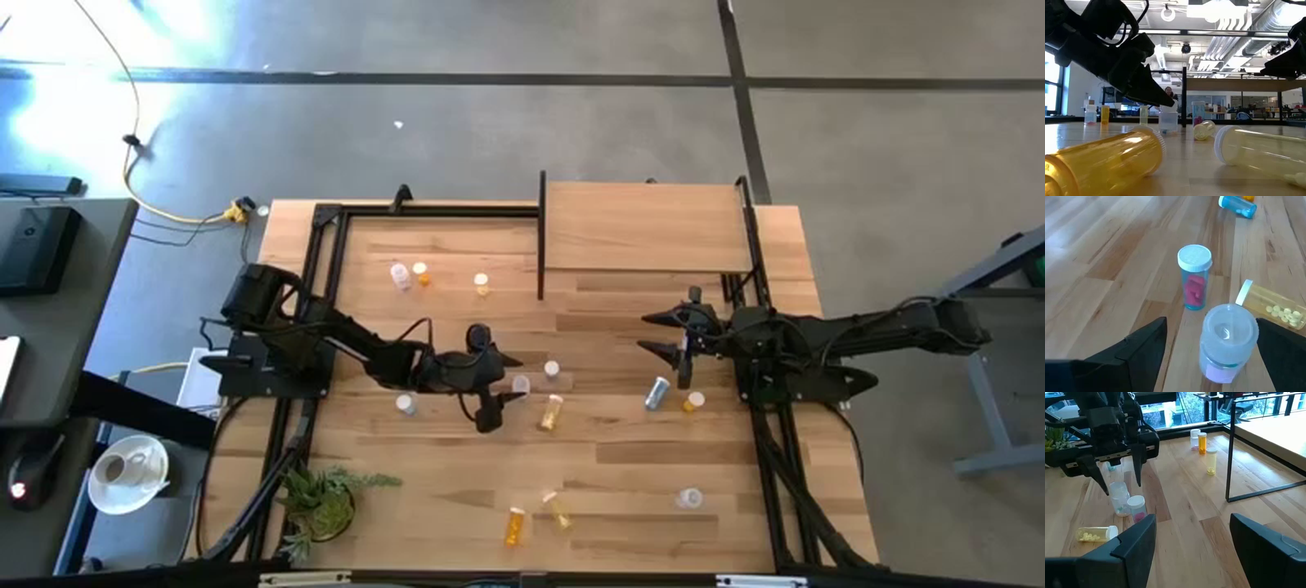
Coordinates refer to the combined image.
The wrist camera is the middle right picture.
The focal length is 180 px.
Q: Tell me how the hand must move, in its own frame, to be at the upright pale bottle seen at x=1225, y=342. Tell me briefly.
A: Shift 0.4 centimeters right, 0.0 centimeters down and 1.7 centimeters back.
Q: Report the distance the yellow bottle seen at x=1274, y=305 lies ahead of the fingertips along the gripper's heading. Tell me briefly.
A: 6.0 centimeters forward.
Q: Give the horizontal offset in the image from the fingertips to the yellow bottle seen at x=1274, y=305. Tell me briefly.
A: Approximately 6.3 centimeters right.
